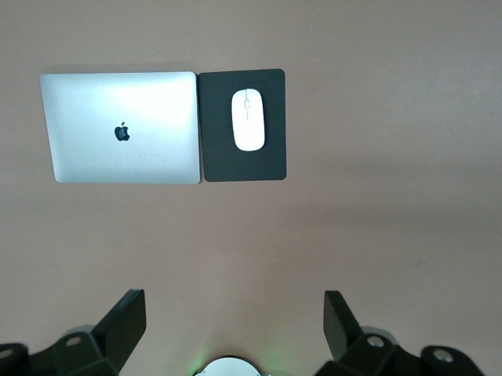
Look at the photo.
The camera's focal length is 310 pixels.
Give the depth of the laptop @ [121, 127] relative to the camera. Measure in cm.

58.8cm

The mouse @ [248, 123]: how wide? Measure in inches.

2.3in

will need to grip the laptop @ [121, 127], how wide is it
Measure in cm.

21.1cm

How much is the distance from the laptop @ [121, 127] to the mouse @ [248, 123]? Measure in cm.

24.8cm

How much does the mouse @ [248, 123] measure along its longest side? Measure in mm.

114mm

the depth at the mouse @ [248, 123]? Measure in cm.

57.1cm

